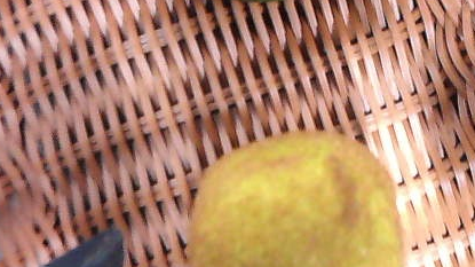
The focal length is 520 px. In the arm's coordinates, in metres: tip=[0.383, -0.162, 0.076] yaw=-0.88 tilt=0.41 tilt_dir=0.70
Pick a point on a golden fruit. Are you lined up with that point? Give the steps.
Golden fruit: pixel (293, 261)
Going straight down, the gripper lands at: (309, 239)
Offset right in the image ≈ -0.003 m
Offset up in the image ≈ -0.002 m
Image right, in the arm's axes = (cos(yaw), sin(yaw)) = (cos(-0.88), sin(-0.88)) = (0.637, -0.771)
Image up, in the arm's axes = (-sin(yaw), cos(yaw)) = (0.771, 0.637)
Move = offset right · image right + offset up · image up = -0.003 · (0.637, -0.771) + (-0.002) · (0.771, 0.637) = (-0.003, 0.001) m
Goal = tip + move = (0.383, -0.162) + (-0.003, 0.001) = (0.380, -0.161) m
Length of the move = √((-0.003)² + 0.001²) = 0.003 m
Lined up (within 0.02 m)? 0.003 < 0.02, so yes
